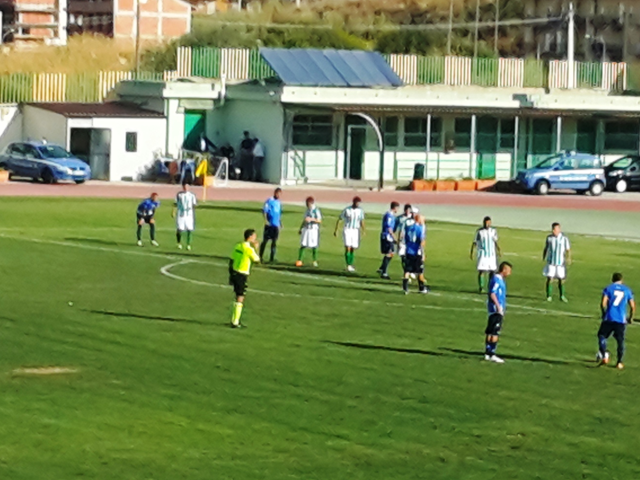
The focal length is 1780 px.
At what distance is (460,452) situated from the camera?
20.7 m

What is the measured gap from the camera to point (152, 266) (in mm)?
39824

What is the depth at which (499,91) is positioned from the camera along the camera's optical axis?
77.4m

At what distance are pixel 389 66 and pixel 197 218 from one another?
85.4 feet

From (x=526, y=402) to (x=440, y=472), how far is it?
4.65 m

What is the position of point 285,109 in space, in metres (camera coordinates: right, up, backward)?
(-1.36, 5.21, -71.40)

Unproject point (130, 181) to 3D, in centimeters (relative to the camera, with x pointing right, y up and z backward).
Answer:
(-731, 227, -6998)

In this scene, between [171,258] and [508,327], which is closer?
[508,327]

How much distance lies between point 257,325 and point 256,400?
7.15 metres

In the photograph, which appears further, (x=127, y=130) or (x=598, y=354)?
(x=127, y=130)

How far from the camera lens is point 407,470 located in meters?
19.7

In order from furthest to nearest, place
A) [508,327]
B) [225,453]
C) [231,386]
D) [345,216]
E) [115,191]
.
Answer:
[115,191] > [345,216] > [508,327] > [231,386] > [225,453]

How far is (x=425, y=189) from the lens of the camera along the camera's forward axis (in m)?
71.5

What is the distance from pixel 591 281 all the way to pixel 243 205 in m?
21.5

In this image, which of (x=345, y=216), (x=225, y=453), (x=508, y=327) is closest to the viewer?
(x=225, y=453)

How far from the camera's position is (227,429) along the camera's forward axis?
71.1ft

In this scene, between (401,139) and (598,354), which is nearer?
(598,354)

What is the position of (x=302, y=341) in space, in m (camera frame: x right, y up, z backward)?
(-0.28, -1.63, -28.94)

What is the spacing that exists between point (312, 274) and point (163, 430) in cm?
1796

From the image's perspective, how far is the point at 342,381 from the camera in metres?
25.2

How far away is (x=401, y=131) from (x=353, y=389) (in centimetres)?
5038

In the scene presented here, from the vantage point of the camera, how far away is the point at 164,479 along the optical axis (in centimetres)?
1904

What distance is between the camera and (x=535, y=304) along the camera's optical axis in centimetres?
3535
